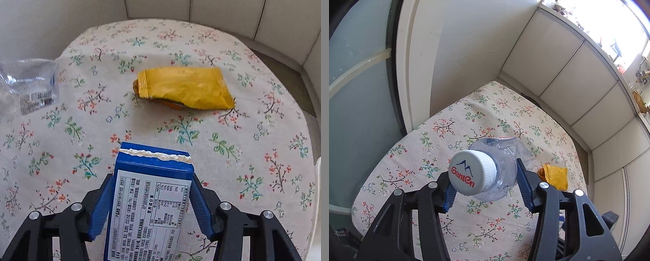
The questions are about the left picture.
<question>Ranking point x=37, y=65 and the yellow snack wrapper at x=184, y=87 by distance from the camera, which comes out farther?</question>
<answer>The yellow snack wrapper at x=184, y=87.</answer>
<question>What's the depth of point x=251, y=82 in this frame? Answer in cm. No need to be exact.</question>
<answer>22 cm.</answer>
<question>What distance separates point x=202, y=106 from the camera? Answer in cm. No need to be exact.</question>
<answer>19 cm.</answer>
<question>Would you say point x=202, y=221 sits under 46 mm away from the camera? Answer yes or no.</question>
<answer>No.</answer>
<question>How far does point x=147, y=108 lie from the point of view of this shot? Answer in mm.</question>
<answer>203 mm.</answer>
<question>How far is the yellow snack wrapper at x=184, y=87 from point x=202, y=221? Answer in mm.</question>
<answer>156 mm.</answer>
